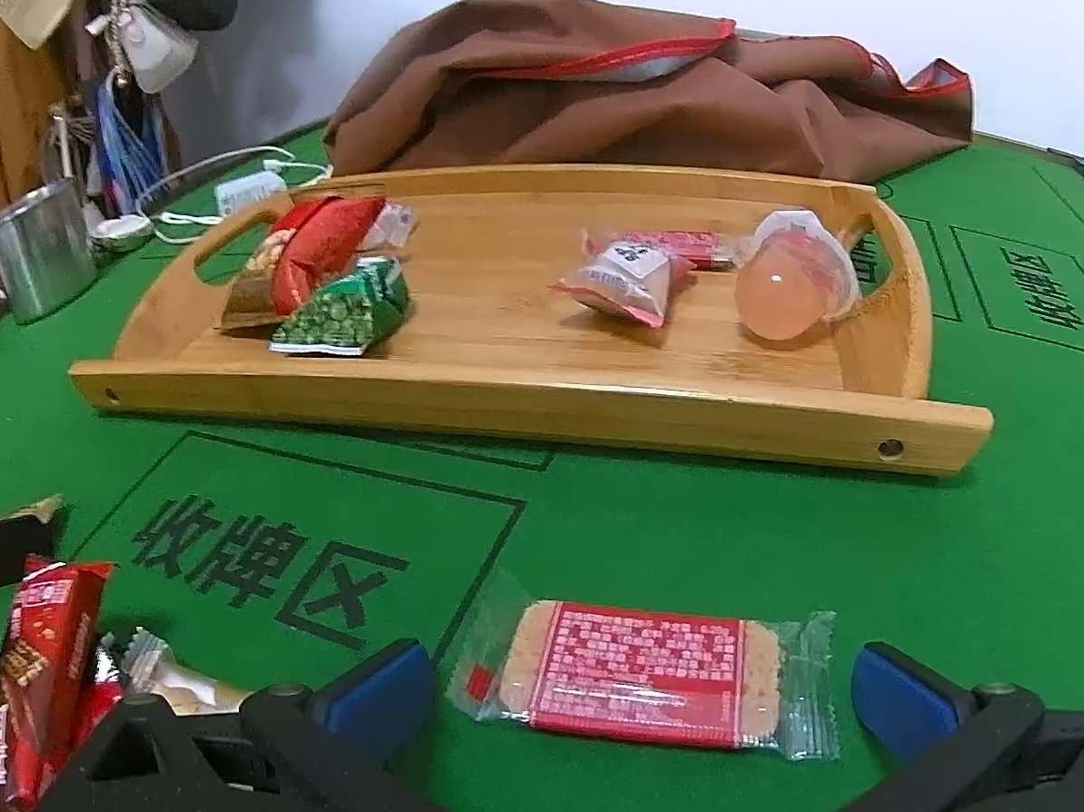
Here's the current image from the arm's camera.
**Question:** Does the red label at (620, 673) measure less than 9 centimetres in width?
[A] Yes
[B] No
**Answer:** A

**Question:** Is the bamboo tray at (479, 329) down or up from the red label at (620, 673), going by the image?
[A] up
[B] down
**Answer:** A

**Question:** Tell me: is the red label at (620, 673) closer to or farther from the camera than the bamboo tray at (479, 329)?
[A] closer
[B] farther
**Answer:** A

